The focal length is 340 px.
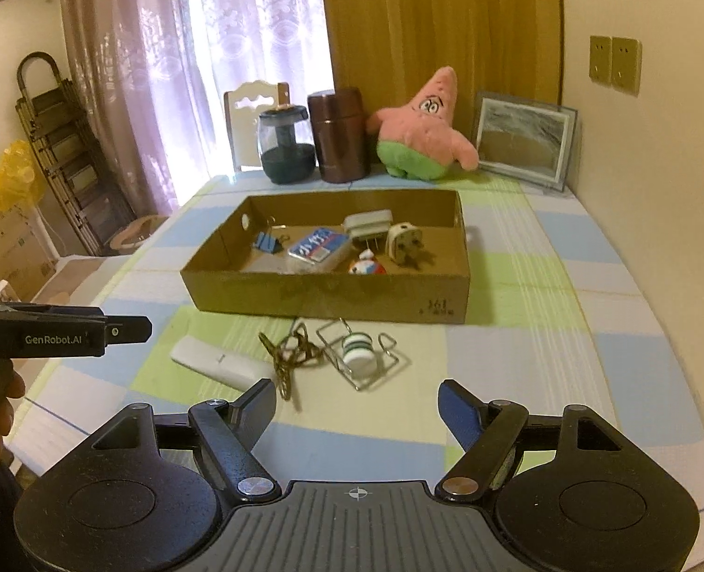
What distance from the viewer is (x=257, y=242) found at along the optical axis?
1.757 feet

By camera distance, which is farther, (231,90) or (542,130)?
(231,90)

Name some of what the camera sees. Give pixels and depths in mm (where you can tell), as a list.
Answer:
- open cardboard box (331, 296): 375 mm
- green-and-white spool (358, 352): 318 mm
- white remote (214, 359): 351 mm
- brass ring puzzle (289, 352)

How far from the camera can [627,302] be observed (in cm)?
35.5

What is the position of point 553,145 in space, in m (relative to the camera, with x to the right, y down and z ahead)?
(0.394, -0.282, 0.568)

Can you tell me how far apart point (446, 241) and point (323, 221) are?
19.9 cm

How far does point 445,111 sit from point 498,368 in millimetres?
531

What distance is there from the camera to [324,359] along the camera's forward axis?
355mm

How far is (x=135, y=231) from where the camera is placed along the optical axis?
191.4 centimetres

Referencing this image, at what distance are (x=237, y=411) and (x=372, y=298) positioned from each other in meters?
0.280

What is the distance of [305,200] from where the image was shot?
54.7cm

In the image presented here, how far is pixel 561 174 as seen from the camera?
1.883 ft

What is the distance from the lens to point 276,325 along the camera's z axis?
1.328ft

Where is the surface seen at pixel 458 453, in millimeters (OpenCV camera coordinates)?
(88, 137, 255)

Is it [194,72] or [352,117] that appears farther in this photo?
[194,72]

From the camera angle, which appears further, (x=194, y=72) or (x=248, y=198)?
(x=194, y=72)

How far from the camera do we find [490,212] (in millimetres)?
561

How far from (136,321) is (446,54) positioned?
0.733m
